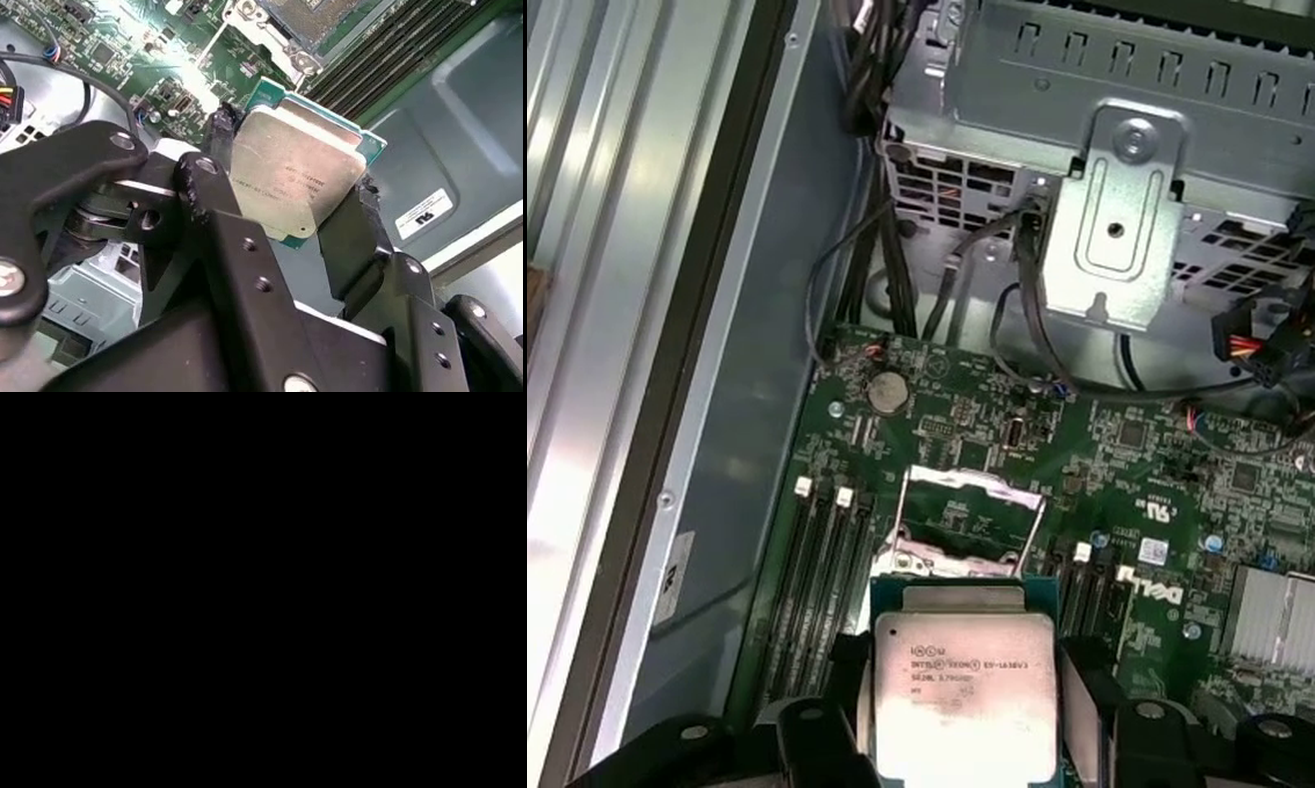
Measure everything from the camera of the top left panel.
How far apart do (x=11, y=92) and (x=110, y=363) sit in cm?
26.8

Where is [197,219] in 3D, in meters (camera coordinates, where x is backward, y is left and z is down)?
(-0.095, 0.013, 0.005)

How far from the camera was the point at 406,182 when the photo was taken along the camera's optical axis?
0.843 ft

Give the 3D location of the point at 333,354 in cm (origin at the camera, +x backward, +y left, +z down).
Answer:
(-8.1, -1.3, 2.8)

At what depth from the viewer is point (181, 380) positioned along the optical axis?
64 mm

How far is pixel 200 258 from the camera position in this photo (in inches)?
3.54

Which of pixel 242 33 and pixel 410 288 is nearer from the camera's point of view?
pixel 410 288

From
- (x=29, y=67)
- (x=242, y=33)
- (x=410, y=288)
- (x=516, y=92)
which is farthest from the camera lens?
(x=29, y=67)

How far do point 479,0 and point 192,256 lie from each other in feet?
0.870

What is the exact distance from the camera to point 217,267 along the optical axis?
8.1 cm

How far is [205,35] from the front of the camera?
0.289 metres

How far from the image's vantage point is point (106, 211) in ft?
0.345

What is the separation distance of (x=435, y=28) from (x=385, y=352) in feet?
0.821

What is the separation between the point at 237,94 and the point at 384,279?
8.57 inches

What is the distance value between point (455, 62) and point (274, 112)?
20.4cm

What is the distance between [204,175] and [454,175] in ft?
0.540

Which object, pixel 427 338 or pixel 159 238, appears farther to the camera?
pixel 159 238

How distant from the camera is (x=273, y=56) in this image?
0.285 m

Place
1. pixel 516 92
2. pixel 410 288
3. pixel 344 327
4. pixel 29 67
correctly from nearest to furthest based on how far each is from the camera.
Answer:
pixel 344 327, pixel 410 288, pixel 516 92, pixel 29 67

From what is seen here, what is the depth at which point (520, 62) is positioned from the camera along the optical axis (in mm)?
249

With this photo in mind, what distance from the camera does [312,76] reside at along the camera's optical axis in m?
0.302

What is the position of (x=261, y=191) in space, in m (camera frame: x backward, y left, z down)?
(-0.150, 0.000, -0.001)
